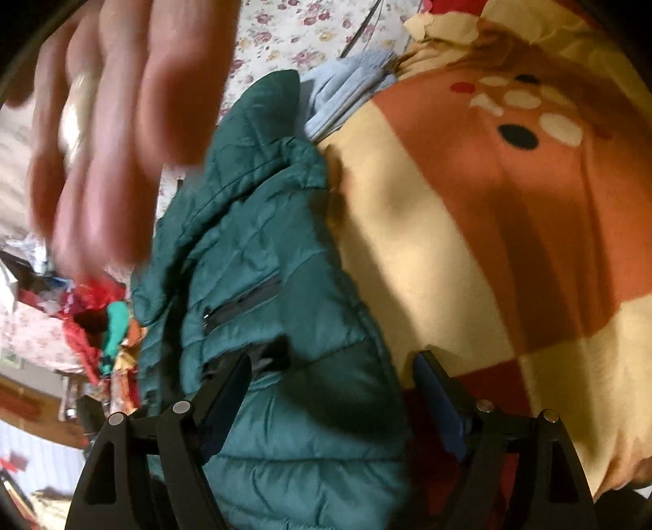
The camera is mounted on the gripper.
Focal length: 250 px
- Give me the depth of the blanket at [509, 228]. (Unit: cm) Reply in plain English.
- The distance between the camera and the blanket at [509, 228] comes out to 9.8 cm.
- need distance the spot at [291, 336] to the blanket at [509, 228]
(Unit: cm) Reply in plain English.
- The Euclidean distance from the spot at [291, 336] to the blanket at [509, 228] measures 12.4 cm.
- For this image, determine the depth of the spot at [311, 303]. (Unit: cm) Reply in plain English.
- The range from the camera to the spot at [311, 303] is 12.1 cm.
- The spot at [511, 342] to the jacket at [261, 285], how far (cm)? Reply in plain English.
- The vector from the spot at [511, 342] to the jacket at [261, 285] has a length of 14.9 cm.
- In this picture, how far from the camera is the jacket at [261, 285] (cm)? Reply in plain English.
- The z-distance from the camera to the jacket at [261, 285] is 16.4 cm.
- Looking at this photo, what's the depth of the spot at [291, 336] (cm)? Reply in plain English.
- From the viewpoint of this photo, the spot at [291, 336] is 12.7 cm away.
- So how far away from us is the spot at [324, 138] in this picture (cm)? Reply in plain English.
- In this image, the depth of the spot at [324, 138] is roughly 26.4 cm.
